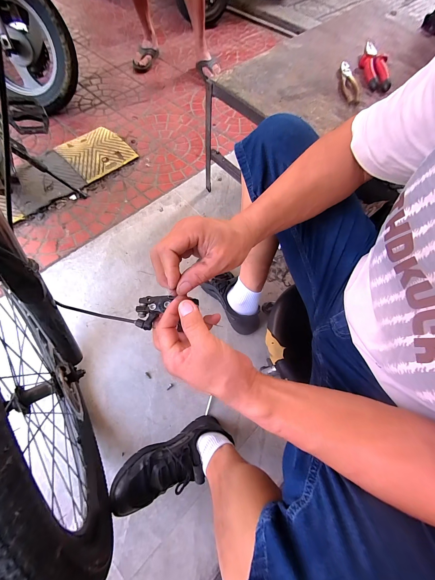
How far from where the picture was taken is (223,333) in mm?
741

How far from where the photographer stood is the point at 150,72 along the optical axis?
1.336 meters

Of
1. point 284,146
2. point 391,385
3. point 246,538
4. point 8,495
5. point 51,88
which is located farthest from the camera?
point 51,88

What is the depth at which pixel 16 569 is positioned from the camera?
17.9 centimetres

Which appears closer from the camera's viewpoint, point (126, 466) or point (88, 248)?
point (126, 466)

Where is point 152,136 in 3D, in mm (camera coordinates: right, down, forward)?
(-298, -703, 1079)

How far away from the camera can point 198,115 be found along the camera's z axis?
1.161m

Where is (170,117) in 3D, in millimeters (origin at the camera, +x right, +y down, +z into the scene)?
(-228, -833, 1138)

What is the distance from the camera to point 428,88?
0.248 metres

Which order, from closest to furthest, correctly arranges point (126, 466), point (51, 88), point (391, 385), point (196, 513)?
1. point (391, 385)
2. point (126, 466)
3. point (196, 513)
4. point (51, 88)

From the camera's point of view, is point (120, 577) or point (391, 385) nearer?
point (391, 385)

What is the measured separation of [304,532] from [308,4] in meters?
2.764

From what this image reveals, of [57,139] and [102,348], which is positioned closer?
[102,348]

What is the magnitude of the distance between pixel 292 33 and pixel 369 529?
2420mm

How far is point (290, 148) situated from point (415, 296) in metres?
0.310

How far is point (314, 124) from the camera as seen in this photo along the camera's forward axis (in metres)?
0.565

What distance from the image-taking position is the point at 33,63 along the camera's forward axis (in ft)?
3.496

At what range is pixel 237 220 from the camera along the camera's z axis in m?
0.316

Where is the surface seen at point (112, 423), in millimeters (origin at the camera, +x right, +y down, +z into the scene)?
(-275, 351, 619)

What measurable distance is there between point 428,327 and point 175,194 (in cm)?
87.3

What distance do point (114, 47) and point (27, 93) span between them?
75.9cm

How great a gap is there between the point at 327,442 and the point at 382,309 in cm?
17.0

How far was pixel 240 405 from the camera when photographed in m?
0.256
